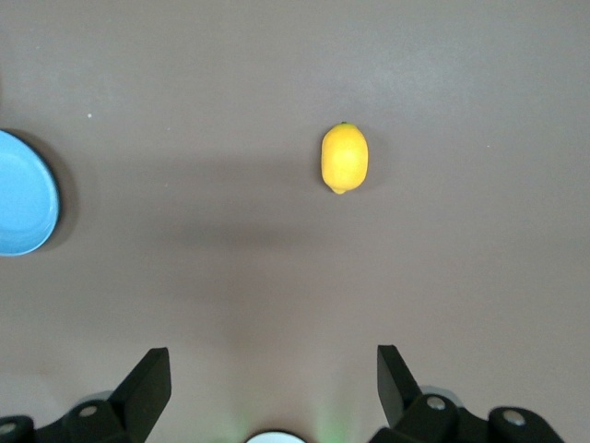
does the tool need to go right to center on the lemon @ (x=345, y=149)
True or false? true
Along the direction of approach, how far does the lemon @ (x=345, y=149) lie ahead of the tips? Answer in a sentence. Moving straight along its axis, the tool tip reaches the level of the lemon @ (x=345, y=149) after 28.1 centimeters.
